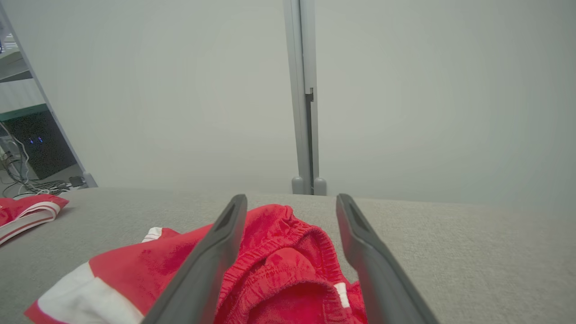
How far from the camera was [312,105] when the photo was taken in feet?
1.973

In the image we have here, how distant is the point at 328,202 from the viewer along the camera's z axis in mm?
360

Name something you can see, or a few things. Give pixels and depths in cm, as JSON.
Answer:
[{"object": "shorts", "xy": [279, 256], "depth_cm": 17.1}, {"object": "grey post", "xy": [301, 112], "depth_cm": 62.3}]

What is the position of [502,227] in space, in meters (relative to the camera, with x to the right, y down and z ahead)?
(0.273, 0.061, 0.273)

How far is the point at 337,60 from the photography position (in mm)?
535

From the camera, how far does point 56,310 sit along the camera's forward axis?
0.129 metres

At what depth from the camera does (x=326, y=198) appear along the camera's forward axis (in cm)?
37.6

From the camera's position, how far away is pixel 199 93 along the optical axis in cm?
66.7

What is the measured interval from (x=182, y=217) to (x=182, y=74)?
502 mm

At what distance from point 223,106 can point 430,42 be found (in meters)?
0.546

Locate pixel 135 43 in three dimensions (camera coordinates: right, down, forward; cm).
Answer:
(-45.0, -40.2, 64.1)

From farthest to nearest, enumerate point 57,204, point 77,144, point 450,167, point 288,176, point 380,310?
point 77,144
point 288,176
point 450,167
point 57,204
point 380,310

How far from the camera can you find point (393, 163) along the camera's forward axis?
2.017ft

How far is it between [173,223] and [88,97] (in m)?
0.793

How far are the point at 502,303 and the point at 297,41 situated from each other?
1.961 ft

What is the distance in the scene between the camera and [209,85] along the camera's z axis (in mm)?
648

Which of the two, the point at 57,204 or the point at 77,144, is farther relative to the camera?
the point at 77,144
